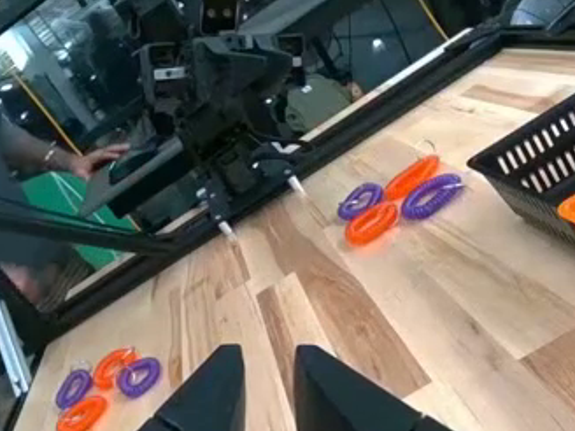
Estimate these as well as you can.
Prompt: How far forward along the approach axis does the orange coil near column 377, row 221 sit relative to the gripper's fingertips?
Response: roughly 0.408 m

Prompt: How far does the hand have to reach forward to get level with the purple coiled plastic spring keychain near column 440, row 190?
Response: roughly 0.398 m

Prompt: Which way is the orange coil near column 377, row 221, left or right of the gripper jaws?
Response: right

Prompt: Could you tell me how far to the left or right the purple coiled plastic spring keychain near column 440, row 190 is from the fingers?
Response: 0.181 m to the right

